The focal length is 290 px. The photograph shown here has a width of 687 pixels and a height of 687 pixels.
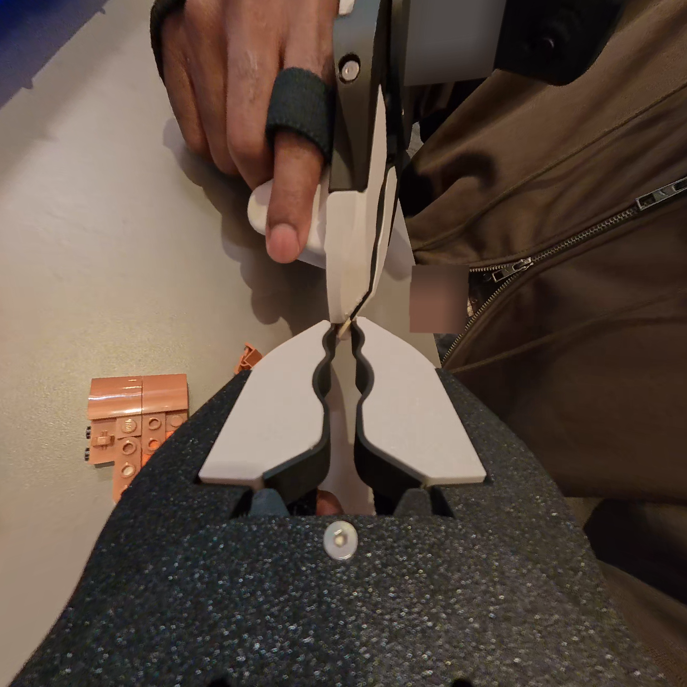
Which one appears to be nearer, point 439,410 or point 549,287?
point 439,410

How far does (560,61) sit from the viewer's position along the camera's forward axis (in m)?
0.126

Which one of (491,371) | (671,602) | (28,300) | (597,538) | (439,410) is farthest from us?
(491,371)

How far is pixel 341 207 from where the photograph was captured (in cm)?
11.2

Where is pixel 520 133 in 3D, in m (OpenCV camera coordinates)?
(0.156, -0.185, 0.254)

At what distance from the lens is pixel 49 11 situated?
0.152m

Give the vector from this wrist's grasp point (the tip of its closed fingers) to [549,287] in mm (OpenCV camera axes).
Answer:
(179, -39, 105)

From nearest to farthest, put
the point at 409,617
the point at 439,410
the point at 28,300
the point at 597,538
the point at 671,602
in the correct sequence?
the point at 409,617 < the point at 439,410 < the point at 28,300 < the point at 671,602 < the point at 597,538

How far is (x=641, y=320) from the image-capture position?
0.205m

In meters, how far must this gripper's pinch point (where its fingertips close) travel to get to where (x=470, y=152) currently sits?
0.258

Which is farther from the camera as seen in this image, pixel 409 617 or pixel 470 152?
pixel 470 152

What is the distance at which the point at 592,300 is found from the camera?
8.91 inches

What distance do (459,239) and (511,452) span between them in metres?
0.281

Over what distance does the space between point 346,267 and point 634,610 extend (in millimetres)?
264

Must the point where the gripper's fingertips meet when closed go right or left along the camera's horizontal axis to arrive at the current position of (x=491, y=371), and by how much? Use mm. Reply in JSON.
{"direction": "right", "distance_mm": 144}

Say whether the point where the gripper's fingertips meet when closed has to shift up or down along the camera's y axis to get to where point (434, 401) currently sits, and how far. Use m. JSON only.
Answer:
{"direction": "down", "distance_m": 0.026}

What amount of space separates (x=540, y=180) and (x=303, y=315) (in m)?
0.239

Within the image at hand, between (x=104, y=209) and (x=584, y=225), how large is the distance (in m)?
0.326

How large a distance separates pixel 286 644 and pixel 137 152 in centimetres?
21.3

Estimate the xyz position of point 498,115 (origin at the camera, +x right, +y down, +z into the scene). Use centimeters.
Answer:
(14.6, -21.5, 27.1)

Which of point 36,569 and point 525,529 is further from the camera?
point 36,569

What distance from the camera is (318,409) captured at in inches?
3.18

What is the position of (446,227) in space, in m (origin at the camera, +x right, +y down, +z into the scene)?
(0.109, -0.123, 0.306)

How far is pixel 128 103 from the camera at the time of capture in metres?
0.161

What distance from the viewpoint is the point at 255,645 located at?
39 millimetres

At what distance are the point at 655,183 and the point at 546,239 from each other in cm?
6.9

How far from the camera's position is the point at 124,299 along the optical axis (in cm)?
13.5
